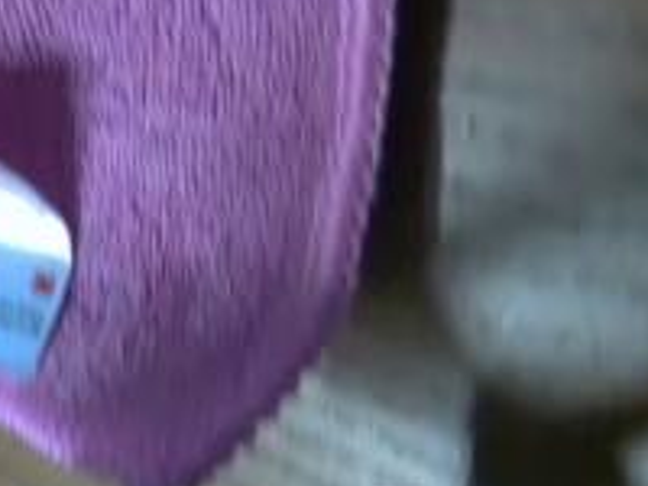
Prompt: The surface at (613, 332) or the surface at (82, 403), which one's closer?
Response: surface at (613, 332)

Prompt: how far away is the surface at (620, 289) from the camera in this shot
[cm] Digits only.
Response: 8.9

Prompt: Depth estimate for the surface at (523, 377), please. [cm] Digits only.
Response: 9.7

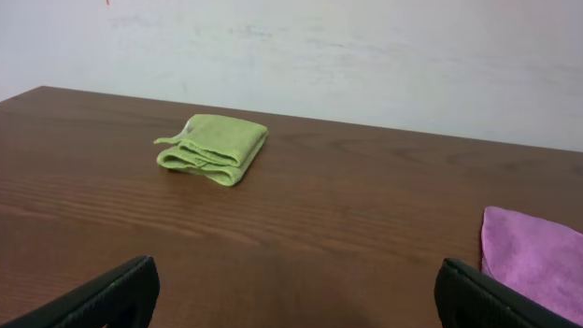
Prompt: The surface at (33, 138) or the surface at (186, 96), which one's closer?
Response: surface at (33, 138)

Prompt: how far away is the surface at (568, 304) from the camera in this shot
[cm] Digits only.
Response: 29.2

Prompt: Depth estimate for the surface at (520, 121), please. [cm] Digits only.
Response: 60.6

